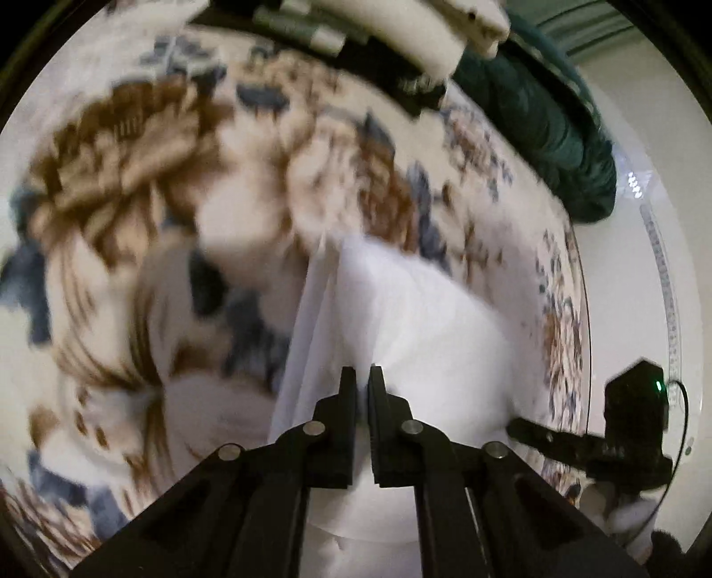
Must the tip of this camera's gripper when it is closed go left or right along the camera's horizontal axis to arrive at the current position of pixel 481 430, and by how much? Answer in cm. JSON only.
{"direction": "right", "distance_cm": 11.5}

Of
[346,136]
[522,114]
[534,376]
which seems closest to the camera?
[346,136]

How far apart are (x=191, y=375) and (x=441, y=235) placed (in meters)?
0.230

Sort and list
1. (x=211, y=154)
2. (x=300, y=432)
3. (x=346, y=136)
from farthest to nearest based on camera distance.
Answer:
(x=346, y=136) > (x=211, y=154) > (x=300, y=432)

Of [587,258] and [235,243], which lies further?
[587,258]

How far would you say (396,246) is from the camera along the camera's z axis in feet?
0.687

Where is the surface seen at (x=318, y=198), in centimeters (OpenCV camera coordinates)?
(-2.5, -6.9, 17.4)

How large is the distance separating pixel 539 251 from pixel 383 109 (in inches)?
14.45

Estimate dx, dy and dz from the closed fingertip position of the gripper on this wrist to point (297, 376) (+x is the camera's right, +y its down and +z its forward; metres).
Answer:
(-0.031, 0.006, 0.012)

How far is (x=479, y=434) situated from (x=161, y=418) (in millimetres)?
244

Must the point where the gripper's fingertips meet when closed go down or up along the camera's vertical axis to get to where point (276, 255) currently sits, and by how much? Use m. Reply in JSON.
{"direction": "up", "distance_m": 0.061}

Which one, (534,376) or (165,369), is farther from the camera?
(534,376)

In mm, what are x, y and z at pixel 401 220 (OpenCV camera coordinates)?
(38, -67, 218)

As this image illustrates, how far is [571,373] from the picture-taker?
1.519 ft

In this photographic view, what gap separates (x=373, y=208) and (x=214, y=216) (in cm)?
11.7

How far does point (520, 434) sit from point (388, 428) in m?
0.246

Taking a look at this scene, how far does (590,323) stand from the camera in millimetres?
722

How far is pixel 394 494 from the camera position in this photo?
15.4cm

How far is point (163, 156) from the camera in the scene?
121mm

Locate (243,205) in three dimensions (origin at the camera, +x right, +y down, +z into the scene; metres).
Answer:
(-0.067, -0.057, 0.146)

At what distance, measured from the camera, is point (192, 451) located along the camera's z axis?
10.7 cm

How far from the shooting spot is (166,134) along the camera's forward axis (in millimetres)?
121

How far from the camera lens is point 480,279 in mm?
267

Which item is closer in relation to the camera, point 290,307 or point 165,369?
point 165,369

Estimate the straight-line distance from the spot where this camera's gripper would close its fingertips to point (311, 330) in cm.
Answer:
3.6

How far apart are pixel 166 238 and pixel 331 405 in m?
0.121

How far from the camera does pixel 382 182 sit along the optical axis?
21.4 centimetres
